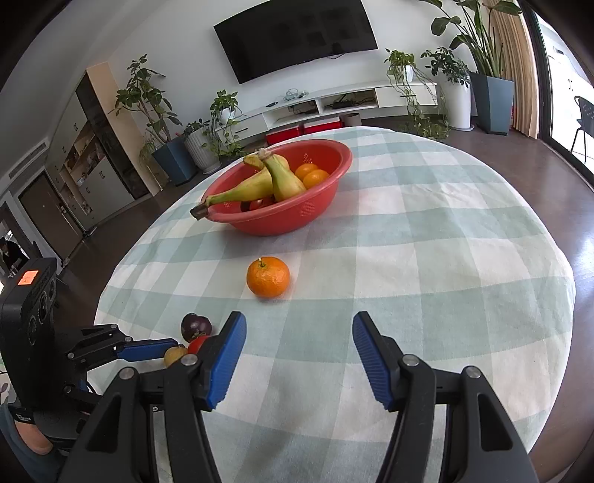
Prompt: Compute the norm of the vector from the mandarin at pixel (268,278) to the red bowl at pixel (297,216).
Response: As the crow flies, the mandarin to the red bowl is 7.5cm.

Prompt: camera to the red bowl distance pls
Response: The red bowl lies at roughly 22.6cm from the camera.

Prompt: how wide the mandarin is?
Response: The real width of the mandarin is roughly 3.8cm.

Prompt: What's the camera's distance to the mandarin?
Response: The scene depth at the mandarin is 18.4cm.

